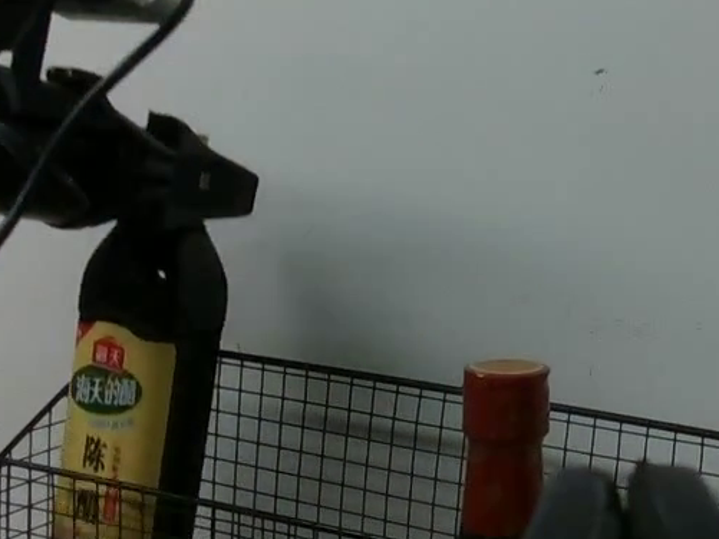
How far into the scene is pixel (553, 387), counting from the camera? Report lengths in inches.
Roughly 25.2 inches.
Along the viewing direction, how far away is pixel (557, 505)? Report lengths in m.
Roughly 0.106 metres.
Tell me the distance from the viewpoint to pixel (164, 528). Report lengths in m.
Its depth is about 0.626 metres.
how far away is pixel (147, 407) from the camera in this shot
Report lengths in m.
Around 0.612 metres.
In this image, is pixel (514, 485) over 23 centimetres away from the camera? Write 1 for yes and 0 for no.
1
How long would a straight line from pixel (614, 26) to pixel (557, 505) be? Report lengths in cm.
I get 52.0 centimetres.
